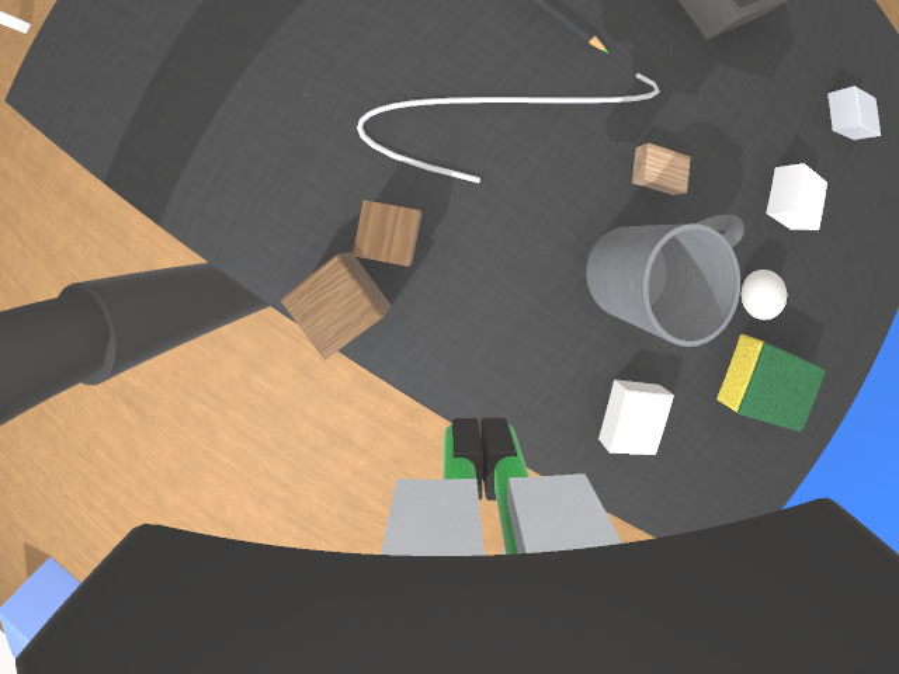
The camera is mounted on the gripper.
Q: How far ahead of your fingertips is the block at 660,169, counting only the way the gripper faces? Use a full sentence.
A: Only counting the approach direction, the block at 660,169 is forward of the fingertip plane by 136 mm.
Q: Determine the axial distance between the fingertips and the mug at 677,277. Use a full sentence.
A: Counting only the direction the gripper points, the mug at 677,277 is ahead of the jaw tips by 135 mm.
Q: How much does the wrist need to advance for the fingertips to be even with the cube at 336,304? Use a full sentence.
A: Depth-wise, along the approach, the cube at 336,304 lies in front of the fingers by 105 mm.
Q: lateral offset of the block at 386,233 from the gripper fingers? Use a full sentence.
A: Lining my fingers up with the block at 386,233 takes a sideways move of 47 mm to the left.
Q: The block at 635,417, the surface at 719,443: which is nearer to the fingertips? Use a full sentence.
A: Weighing the block at 635,417 against the surface at 719,443, the one closer to the hand is the block at 635,417.
Q: Compute the distance along the gripper's forward axis from the finger tips to the ball at 763,294. Use a full sentence.
A: Along where the gripper points, the separation between its tips and the ball at 763,294 is 124 mm.
Q: With 74 mm more along my pointing direction, would I still be short of the sponge at 770,384? True or false?
A: true
Q: how far left or right do the fingers have to go to be in line with the sponge at 770,384
Use a full sentence.
A: The off-center distance of the sponge at 770,384 from the gripper centerline is 245 mm to the right.
